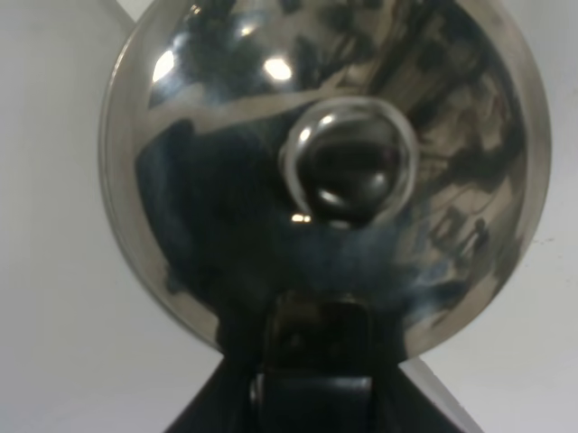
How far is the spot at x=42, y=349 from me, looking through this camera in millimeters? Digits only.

357

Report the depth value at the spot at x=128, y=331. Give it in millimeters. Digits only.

341

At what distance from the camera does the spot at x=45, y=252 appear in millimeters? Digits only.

335

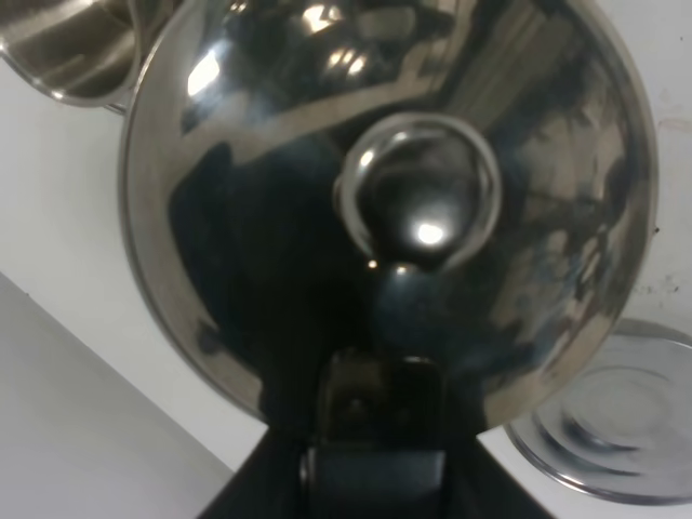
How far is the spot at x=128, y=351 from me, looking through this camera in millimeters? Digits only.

358

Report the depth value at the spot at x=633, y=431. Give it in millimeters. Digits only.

264

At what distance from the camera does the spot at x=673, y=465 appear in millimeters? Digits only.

265

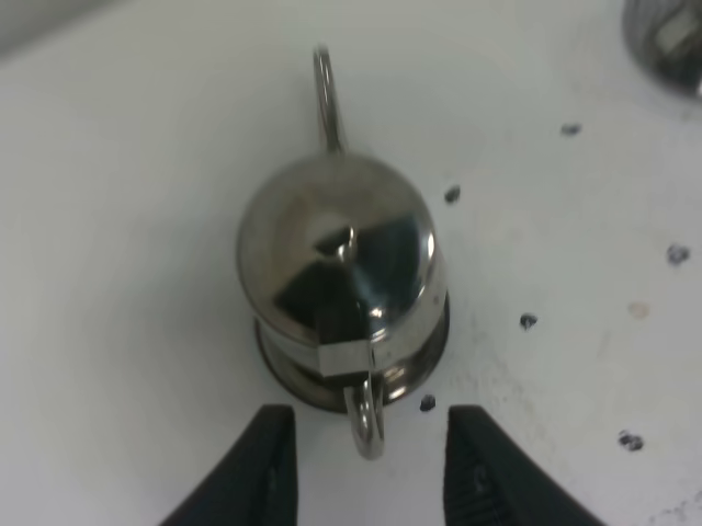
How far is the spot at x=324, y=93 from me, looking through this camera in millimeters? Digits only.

355

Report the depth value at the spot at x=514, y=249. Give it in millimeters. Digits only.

323

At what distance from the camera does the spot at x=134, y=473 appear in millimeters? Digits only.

309

